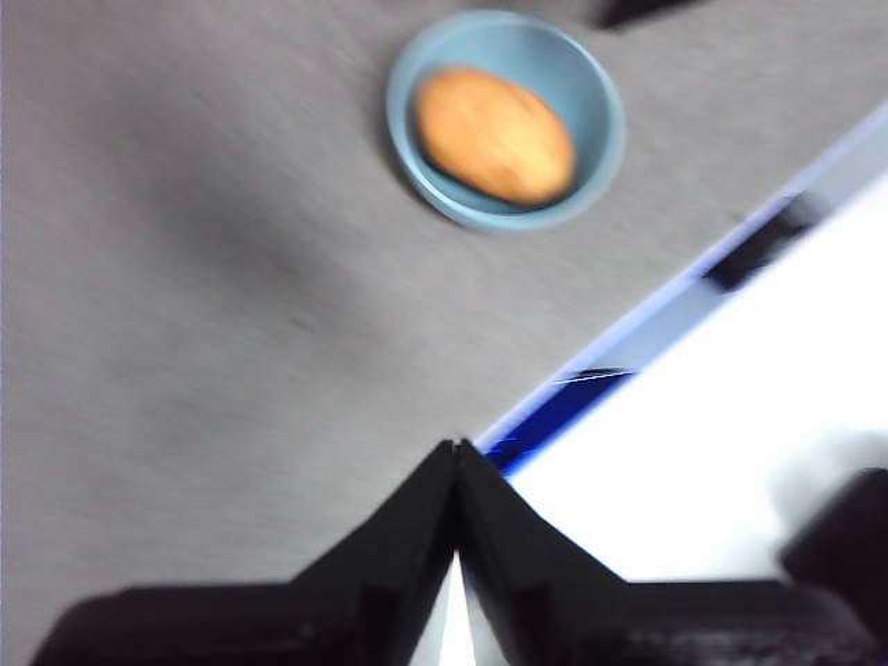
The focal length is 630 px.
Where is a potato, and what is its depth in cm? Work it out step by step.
Pixel: (489, 131)
Endpoints: (415, 95), (573, 175)
Span in pixels = √((573 - 415)² + (175 - 95)²) = 177 px
True span ≈ 9.7 cm
Depth = focal length × true span / span in pixels = 630 × 9.7 / 177 = 34.5 cm
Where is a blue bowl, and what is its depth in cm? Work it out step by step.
Pixel: (516, 47)
Endpoints: (387, 120), (623, 120)
Span in pixels = 623 - 387 = 236 px
True span ≈ 12.9 cm
Depth = focal length × true span / span in pixels = 630 × 12.9 / 236 = 34.4 cm
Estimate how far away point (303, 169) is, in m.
0.37
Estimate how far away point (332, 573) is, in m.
0.08
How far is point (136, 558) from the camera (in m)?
0.32
